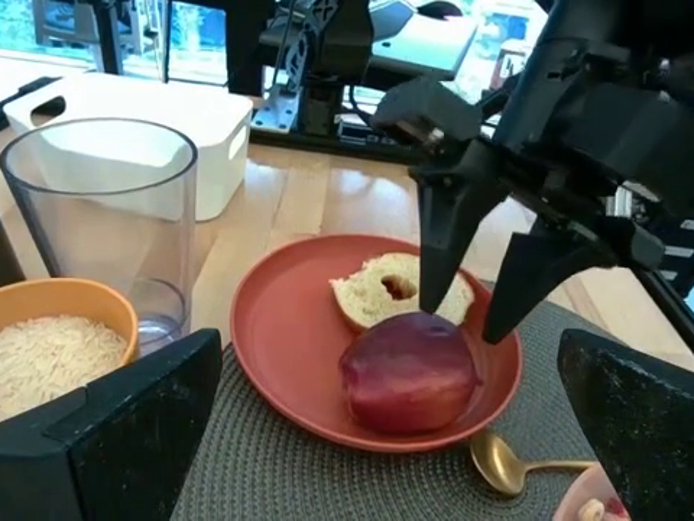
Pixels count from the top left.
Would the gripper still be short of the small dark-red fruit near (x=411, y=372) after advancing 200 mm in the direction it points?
no
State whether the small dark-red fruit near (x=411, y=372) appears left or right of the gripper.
right
